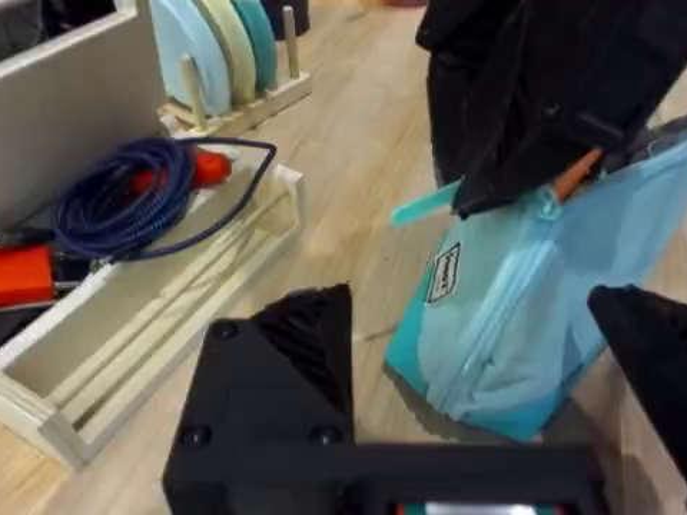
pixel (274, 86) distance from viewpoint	42.0 centimeters
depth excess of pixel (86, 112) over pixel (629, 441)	4.2 centimeters
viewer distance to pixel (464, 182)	19.3 centimeters
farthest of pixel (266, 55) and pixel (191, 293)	pixel (266, 55)
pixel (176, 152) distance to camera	28.0 centimeters
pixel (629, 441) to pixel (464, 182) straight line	14.6 centimeters
